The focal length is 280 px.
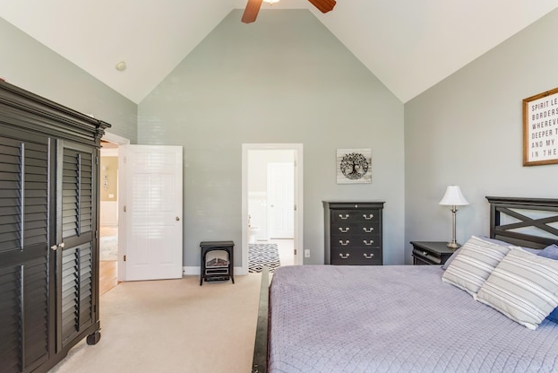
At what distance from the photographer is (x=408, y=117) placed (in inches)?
166

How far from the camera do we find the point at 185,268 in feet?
14.1

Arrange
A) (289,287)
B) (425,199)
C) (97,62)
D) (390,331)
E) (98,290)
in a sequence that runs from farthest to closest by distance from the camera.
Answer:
(425,199)
(97,62)
(98,290)
(289,287)
(390,331)

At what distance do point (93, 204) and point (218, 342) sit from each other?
5.31 feet

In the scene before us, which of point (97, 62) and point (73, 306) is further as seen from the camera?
point (97, 62)

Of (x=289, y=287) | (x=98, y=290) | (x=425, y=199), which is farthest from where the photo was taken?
(x=425, y=199)

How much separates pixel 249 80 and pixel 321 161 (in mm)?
1722

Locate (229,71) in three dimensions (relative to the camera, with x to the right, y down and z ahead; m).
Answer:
(-0.77, -1.81, 4.35)

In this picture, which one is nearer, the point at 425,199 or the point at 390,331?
the point at 390,331

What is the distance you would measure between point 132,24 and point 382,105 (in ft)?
11.6

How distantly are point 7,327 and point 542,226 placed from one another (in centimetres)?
363

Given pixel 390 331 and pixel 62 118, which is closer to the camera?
pixel 390 331

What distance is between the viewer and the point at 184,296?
11.4 feet

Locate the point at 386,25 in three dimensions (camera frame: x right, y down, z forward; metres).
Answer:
(1.30, -1.93, 3.32)

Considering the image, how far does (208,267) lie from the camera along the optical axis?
3.96m

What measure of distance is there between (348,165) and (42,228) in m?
3.72

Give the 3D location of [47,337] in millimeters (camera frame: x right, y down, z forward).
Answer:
(-1576, 1031, 1892)

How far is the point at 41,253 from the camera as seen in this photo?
6.02 ft

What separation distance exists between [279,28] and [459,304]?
14.0 ft

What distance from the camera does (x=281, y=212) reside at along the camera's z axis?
7.42 metres

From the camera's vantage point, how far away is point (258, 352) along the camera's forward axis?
4.07 ft

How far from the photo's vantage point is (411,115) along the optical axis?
4.14 meters

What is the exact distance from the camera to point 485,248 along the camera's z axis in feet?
6.48
